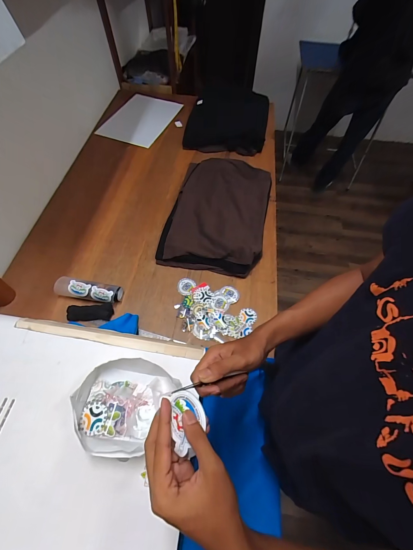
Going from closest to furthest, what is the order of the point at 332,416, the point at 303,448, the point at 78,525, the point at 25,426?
1. the point at 332,416
2. the point at 303,448
3. the point at 78,525
4. the point at 25,426

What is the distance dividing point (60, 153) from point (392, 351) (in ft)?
4.187

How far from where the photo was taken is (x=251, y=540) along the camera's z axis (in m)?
0.260

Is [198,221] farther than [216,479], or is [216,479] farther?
[198,221]

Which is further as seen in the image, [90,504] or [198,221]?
[198,221]

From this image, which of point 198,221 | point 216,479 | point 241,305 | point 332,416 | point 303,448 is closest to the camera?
point 216,479

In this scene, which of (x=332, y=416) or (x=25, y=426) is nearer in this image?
(x=332, y=416)

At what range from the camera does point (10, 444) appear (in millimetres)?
460

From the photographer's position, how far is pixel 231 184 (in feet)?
3.120

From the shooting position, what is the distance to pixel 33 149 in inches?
38.08

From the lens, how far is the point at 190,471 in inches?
11.69

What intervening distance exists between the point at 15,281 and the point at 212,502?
0.850 m

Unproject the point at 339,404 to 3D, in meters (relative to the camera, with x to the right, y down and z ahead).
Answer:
(0.161, 0.156, 0.304)

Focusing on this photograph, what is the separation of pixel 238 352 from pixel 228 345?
21mm

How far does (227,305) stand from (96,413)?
0.449 m

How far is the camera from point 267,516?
517 millimetres

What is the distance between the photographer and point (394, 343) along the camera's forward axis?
0.259 meters

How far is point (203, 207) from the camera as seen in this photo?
919 mm

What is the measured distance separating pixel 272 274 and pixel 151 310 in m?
0.416

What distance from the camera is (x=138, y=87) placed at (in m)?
1.393

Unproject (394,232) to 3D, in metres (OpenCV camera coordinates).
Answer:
(0.234, -0.052, 0.312)

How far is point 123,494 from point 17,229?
1.031m

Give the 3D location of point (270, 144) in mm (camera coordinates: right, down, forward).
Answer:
(304, -623, 1198)
